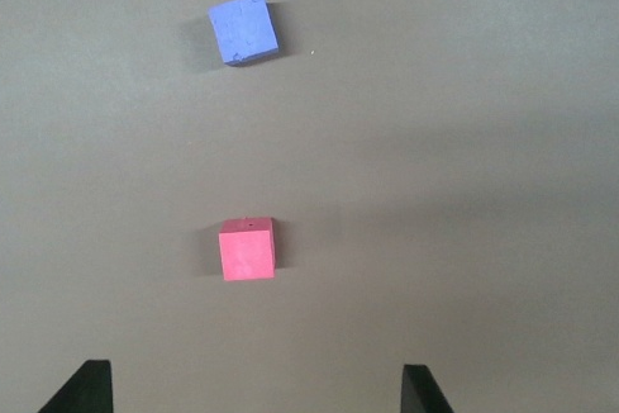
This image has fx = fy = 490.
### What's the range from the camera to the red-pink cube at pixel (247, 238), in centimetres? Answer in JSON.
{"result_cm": 57.2}

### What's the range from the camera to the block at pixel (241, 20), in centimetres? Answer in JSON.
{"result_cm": 52.0}

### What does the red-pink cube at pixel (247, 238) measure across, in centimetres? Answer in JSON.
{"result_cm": 6.2}

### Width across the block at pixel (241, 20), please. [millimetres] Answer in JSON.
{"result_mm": 61}

